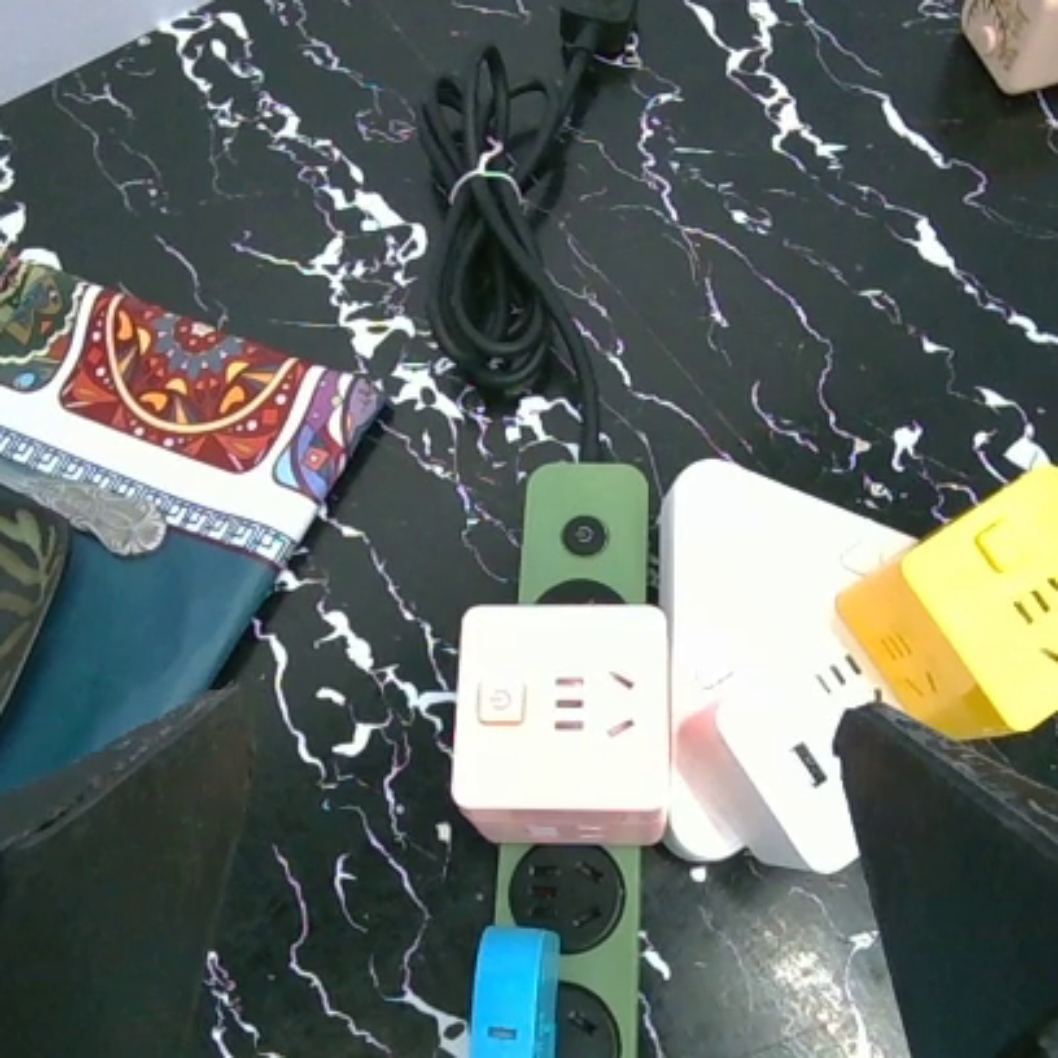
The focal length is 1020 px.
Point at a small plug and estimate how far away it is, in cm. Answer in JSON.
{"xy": [608, 14], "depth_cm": 47.9}
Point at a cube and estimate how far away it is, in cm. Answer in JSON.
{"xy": [1017, 605], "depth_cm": 28.2}
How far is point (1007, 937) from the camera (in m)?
0.097
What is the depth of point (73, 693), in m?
0.379
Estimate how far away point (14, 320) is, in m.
0.455
